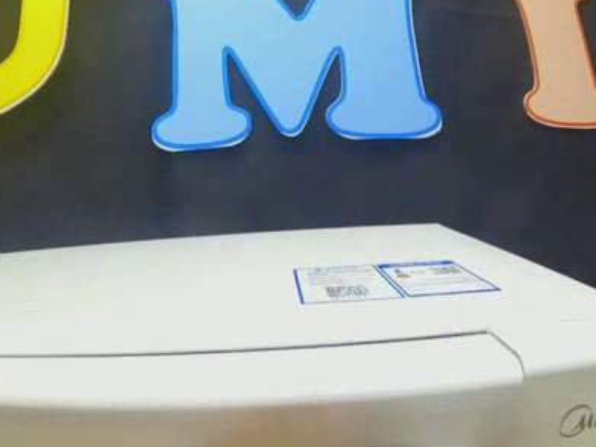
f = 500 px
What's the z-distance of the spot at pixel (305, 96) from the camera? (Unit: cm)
57.2
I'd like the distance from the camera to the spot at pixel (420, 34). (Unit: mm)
580
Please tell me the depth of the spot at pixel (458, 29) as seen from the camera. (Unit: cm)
58.3
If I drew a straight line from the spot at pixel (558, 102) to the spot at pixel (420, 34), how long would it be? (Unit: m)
0.210
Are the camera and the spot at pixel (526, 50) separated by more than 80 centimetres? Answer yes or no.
No
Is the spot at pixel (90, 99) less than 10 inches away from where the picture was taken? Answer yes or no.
No
